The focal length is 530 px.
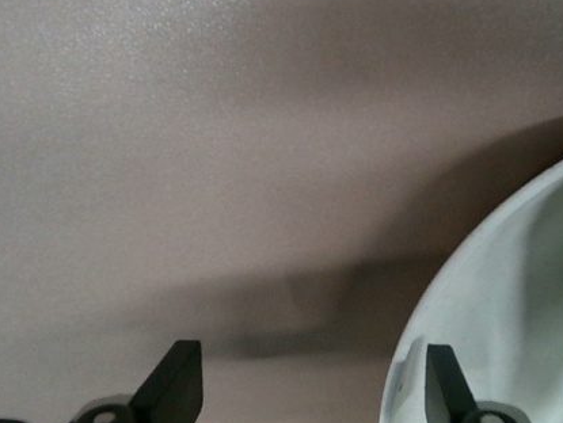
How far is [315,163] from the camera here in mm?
152

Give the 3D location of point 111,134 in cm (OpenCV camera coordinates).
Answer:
(-4.8, -2.2, 15.7)

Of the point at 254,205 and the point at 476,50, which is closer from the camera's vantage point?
the point at 476,50

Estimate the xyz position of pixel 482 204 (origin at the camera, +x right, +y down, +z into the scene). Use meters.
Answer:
(0.059, -0.002, 0.150)

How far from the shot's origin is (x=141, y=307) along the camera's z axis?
0.175 metres

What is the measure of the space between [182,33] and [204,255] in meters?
0.066

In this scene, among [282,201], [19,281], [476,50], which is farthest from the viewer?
[19,281]

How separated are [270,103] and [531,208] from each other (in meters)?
0.079

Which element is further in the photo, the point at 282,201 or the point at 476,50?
the point at 282,201

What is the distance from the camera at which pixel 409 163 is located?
14.8 centimetres

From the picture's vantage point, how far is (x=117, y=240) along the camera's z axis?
0.168 meters

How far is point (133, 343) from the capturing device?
0.180 m

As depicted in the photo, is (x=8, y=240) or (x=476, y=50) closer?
(x=476, y=50)

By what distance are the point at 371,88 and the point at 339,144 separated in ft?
0.059

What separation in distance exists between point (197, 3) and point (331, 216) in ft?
0.230

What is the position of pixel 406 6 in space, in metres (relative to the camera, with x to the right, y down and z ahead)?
(0.033, -0.055, 0.135)

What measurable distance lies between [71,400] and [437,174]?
144 millimetres

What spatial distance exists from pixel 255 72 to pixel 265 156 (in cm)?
2.4

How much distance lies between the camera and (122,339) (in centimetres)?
18.0

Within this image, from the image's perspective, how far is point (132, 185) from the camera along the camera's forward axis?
162 mm

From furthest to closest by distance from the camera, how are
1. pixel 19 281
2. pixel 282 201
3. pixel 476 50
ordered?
pixel 19 281 > pixel 282 201 > pixel 476 50

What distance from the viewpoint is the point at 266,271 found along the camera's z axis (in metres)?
0.166

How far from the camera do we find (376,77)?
0.465ft
